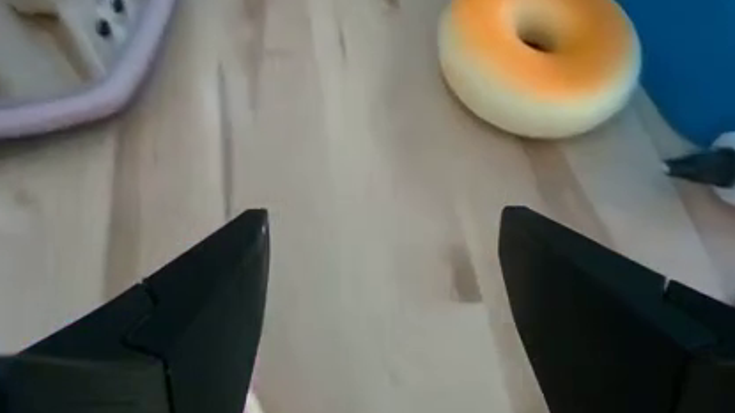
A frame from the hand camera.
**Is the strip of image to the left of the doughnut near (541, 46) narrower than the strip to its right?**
no

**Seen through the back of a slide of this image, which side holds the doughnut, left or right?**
left

